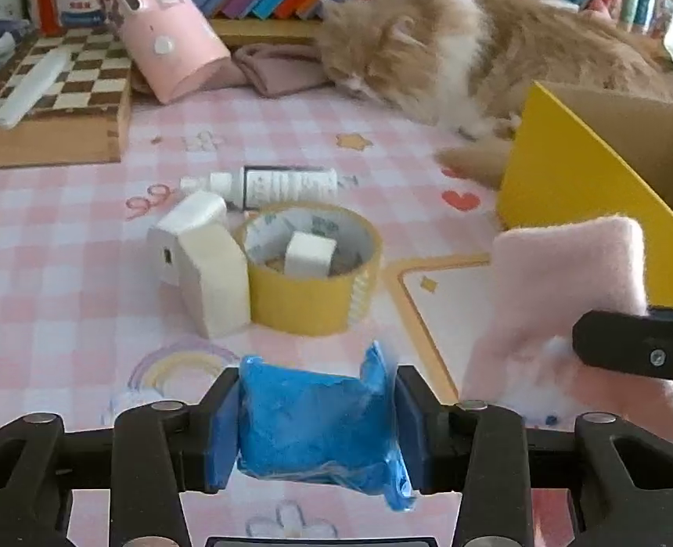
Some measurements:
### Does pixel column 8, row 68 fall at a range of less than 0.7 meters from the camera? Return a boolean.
true

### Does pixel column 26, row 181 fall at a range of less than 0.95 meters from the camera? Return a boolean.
true

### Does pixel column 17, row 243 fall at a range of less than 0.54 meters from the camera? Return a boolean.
true

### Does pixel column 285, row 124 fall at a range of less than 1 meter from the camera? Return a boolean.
true

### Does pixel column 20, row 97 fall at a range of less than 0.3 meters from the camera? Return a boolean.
false

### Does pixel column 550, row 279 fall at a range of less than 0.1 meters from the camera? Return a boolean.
false

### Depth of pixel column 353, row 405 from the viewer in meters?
0.133 meters

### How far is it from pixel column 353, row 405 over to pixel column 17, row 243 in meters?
0.340 meters

